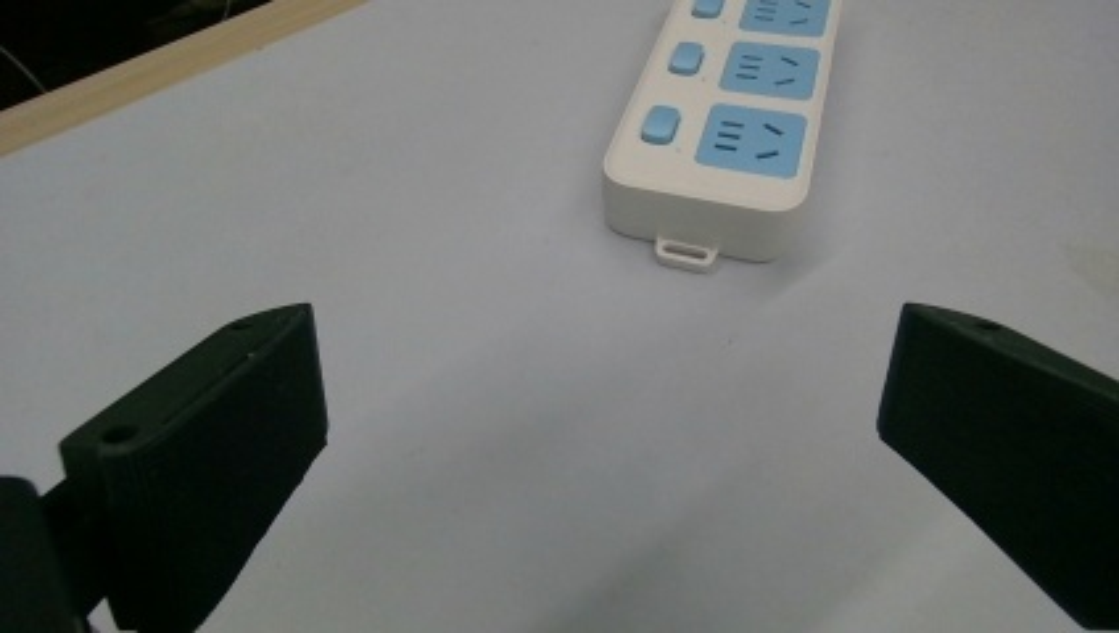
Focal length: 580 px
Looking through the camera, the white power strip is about 202mm away.
